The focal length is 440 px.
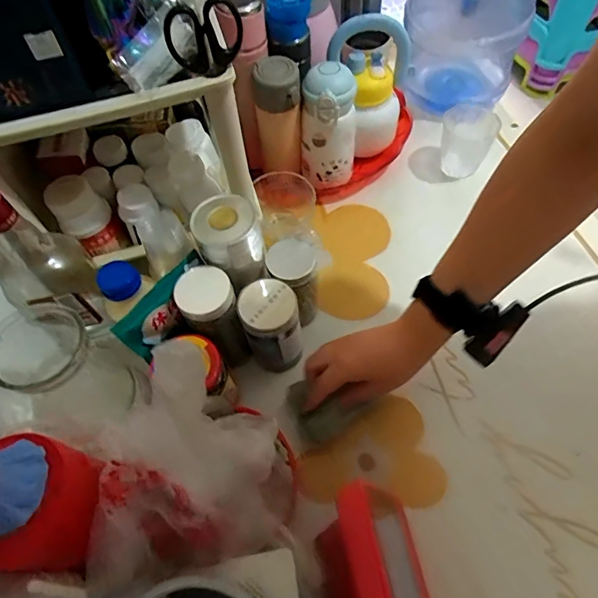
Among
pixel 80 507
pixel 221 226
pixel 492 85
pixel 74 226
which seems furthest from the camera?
pixel 492 85

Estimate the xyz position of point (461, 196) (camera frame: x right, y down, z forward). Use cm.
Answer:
(25.6, -16.3, 68.7)

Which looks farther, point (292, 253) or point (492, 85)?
point (492, 85)

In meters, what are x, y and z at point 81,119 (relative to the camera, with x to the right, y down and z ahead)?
(-0.191, -0.157, 0.379)

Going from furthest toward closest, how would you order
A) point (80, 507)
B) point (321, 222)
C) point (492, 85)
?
point (492, 85), point (321, 222), point (80, 507)

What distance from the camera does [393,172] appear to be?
0.725 m

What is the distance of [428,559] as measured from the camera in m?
0.533

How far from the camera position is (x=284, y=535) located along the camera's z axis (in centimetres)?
38.3

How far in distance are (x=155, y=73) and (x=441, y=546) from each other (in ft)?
1.960

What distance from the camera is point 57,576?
0.313m

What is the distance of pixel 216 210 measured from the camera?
1.505ft

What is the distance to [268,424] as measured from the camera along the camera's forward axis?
358 mm

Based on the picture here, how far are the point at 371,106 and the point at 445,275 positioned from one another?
36.4cm

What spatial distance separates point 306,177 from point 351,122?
107mm

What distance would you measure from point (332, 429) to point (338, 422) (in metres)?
0.011

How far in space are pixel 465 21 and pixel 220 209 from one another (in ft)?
1.687

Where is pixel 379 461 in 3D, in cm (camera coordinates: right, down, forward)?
(8.8, 17.8, 49.5)

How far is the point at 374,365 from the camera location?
0.448m

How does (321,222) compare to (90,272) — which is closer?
(90,272)

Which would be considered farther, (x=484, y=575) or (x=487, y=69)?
(x=487, y=69)

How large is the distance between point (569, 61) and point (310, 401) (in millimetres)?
1392

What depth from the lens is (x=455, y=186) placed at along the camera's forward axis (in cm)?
69.7

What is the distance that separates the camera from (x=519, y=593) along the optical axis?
47.7 centimetres
